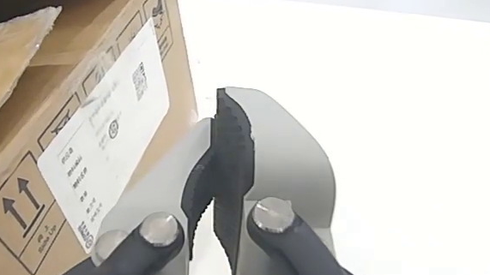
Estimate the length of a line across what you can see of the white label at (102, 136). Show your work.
Physical size ~ 10.8 cm
Opposite edges: (61, 209), (156, 41)
Apparent size = sqrt((156 - 61)**2 + (209 - 41)**2) = 193 px
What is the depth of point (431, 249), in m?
0.281
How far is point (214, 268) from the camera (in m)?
0.291
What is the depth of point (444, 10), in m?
1.635
